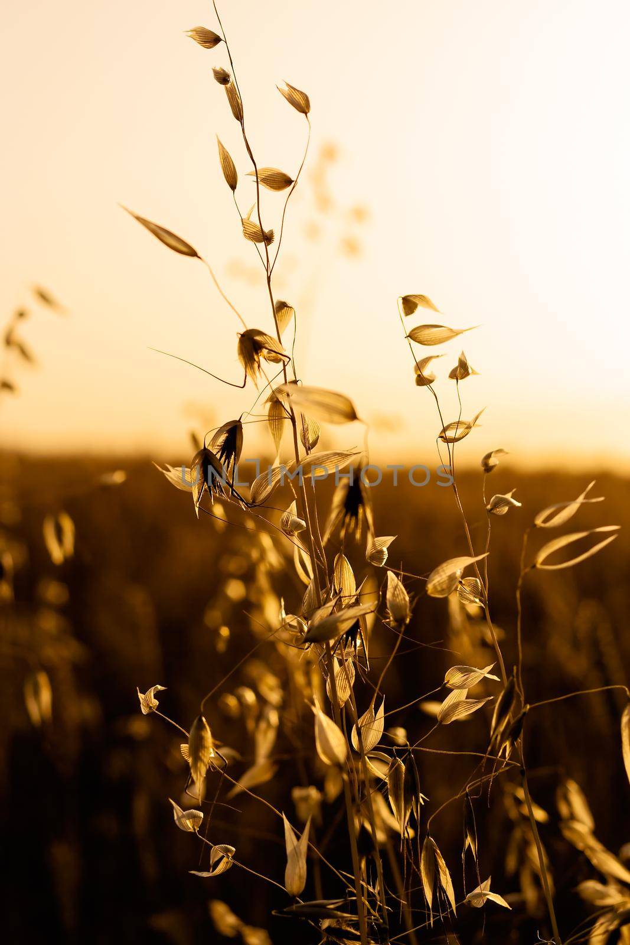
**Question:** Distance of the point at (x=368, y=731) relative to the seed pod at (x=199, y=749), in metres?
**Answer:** 0.050 m

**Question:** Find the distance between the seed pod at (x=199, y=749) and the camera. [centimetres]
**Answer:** 29.5 cm

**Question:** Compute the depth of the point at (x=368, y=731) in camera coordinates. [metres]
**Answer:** 0.305 m

